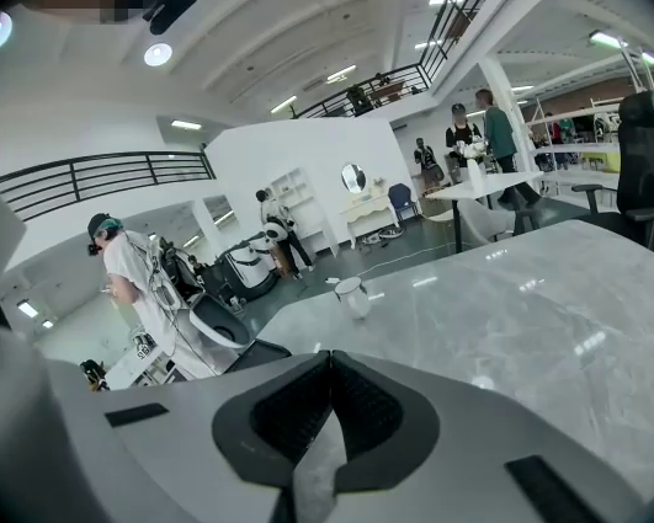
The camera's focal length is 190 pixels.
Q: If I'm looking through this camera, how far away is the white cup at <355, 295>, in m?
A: 0.446 meters.
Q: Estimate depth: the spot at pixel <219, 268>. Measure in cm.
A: 301.7 centimeters.
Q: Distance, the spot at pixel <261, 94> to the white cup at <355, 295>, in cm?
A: 787.1 centimeters.
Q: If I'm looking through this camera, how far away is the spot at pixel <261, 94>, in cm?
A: 499.0 centimeters.
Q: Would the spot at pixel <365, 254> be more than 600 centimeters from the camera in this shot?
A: No.
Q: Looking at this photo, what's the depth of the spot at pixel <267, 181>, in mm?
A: 3668 millimeters.
